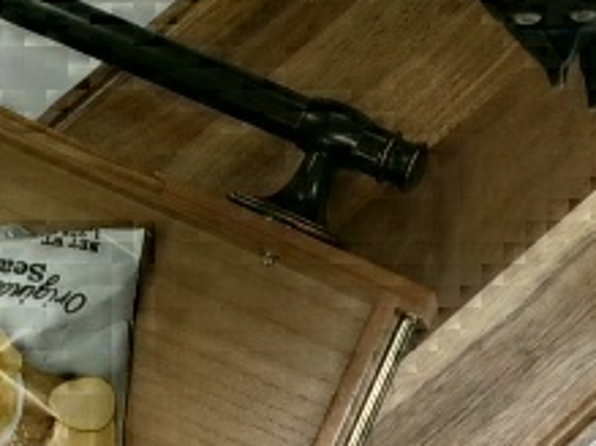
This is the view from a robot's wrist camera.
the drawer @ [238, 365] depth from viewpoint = 41.4 cm.
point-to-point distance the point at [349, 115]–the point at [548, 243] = 12.6 cm.
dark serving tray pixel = Not in this picture.
